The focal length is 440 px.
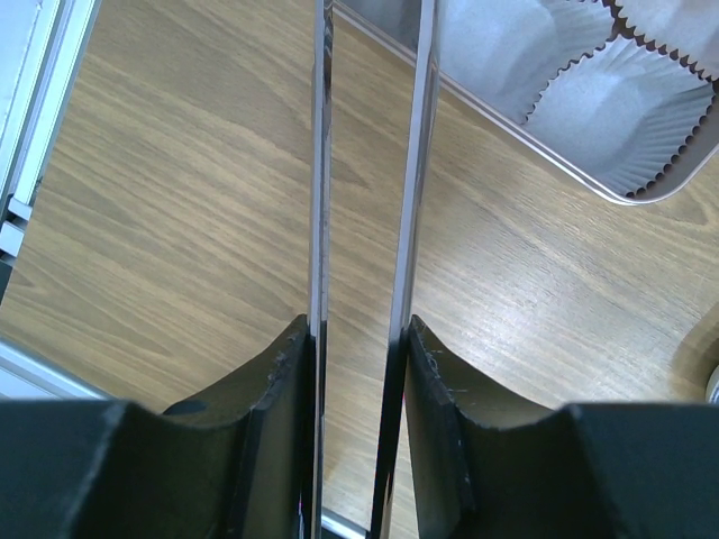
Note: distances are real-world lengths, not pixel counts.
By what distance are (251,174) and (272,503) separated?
19.7cm

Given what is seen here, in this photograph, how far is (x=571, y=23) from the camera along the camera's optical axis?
0.631 feet

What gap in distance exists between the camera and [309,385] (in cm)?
13.1

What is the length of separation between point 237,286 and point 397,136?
130 mm

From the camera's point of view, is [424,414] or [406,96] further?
[406,96]

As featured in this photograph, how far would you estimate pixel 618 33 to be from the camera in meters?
0.184

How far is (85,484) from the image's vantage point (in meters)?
0.033

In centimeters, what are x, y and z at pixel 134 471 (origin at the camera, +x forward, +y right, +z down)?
(4.0, -2.1, 1.8)

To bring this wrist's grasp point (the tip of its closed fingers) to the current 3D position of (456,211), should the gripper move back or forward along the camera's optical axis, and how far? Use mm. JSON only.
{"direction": "forward", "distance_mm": 94}

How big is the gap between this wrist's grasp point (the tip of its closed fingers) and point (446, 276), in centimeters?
11.9

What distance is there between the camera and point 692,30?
0.654ft

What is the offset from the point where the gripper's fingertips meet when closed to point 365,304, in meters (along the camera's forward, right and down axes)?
(0.117, 0.003, 0.002)

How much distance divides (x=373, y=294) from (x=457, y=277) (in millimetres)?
51

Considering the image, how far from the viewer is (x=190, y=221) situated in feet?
0.847

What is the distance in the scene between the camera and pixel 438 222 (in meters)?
0.246

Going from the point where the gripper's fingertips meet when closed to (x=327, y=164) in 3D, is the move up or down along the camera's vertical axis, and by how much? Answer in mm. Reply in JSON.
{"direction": "up", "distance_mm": 77}

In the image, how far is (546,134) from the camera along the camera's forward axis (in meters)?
0.220

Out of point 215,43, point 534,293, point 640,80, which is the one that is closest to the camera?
point 640,80

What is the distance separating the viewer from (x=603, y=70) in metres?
0.202

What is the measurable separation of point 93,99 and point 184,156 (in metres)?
0.058

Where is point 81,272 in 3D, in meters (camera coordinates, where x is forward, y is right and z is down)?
(0.275, -0.178, 0.000)

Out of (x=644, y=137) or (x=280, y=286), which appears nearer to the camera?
(x=644, y=137)

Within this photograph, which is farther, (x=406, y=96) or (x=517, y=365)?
(x=517, y=365)

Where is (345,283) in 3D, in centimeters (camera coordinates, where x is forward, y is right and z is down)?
(26.3, -1.1, 0.6)

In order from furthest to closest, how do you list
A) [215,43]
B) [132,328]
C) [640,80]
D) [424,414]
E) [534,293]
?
1. [132,328]
2. [534,293]
3. [215,43]
4. [640,80]
5. [424,414]

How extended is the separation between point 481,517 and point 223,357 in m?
0.251
